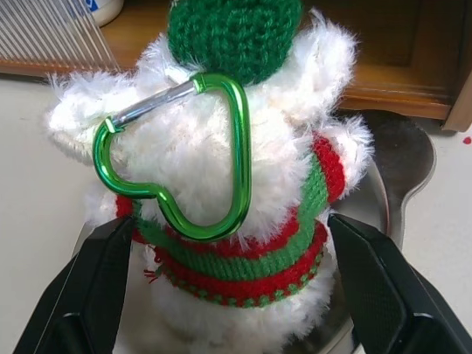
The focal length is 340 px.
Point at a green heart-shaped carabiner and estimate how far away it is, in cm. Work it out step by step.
Location: (204, 82)
Edges: (93, 157), (250, 157)
Size in the image = 250 − 93 = 157 px
Physical size ≈ 4.4 cm
Distance = focal length × physical size ÷ size in the image = 340 × 4.4 ÷ 157 = 9.5 cm
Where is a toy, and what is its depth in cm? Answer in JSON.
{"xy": [240, 294], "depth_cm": 11.2}
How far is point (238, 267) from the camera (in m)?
0.107
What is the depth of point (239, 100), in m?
0.085
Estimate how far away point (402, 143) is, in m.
0.152
